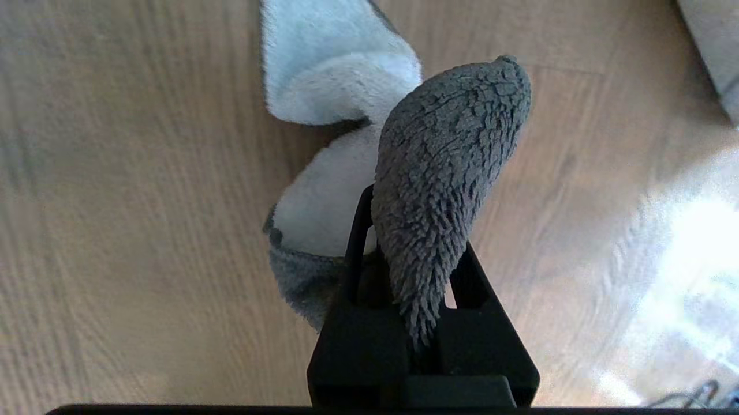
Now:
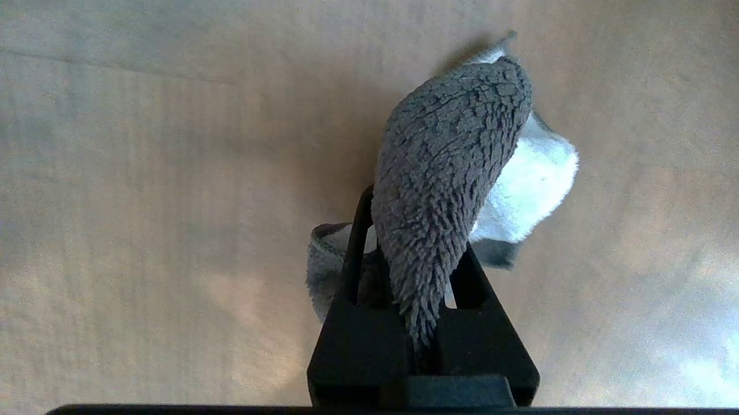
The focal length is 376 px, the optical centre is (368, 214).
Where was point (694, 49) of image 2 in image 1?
out of view
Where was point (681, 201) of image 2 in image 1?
[543, 102]
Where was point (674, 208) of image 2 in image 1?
[537, 110]
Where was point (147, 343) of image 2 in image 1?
out of view
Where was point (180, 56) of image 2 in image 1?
out of view
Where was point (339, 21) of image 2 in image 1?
out of view
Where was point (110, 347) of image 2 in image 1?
out of view
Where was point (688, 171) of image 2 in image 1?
[545, 70]
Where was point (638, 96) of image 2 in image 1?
out of view
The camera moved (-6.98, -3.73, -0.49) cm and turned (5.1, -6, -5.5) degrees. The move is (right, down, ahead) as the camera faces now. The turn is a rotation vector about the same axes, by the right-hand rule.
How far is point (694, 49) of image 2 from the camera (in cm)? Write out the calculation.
In image 1: out of view, so can't triangulate
Depth by eye ≈ 24.1 cm
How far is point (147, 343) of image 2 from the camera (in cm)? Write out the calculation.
In image 1: out of view, so can't triangulate
Depth by eye ≈ 20.4 cm
